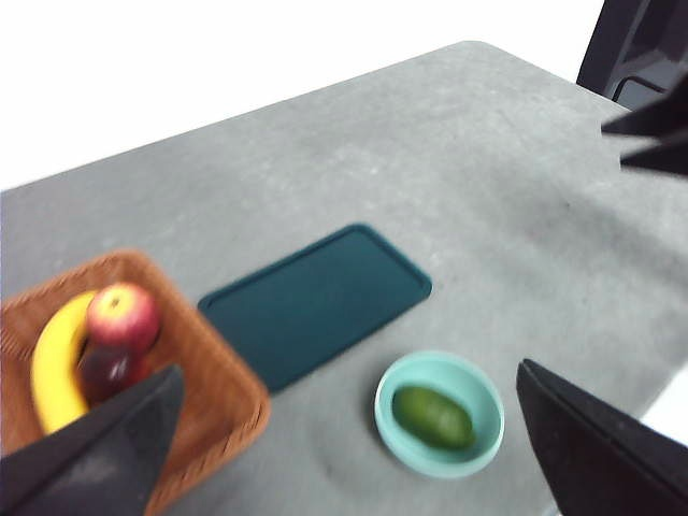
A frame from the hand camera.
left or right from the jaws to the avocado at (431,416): right
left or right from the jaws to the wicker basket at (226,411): left
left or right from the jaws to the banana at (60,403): left
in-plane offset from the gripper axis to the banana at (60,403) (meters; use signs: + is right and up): -0.27, -0.21
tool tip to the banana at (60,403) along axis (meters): 0.27
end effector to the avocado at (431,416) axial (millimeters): 277
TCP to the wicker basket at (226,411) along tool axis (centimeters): 30
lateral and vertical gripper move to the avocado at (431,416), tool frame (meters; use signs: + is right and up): 0.07, -0.23
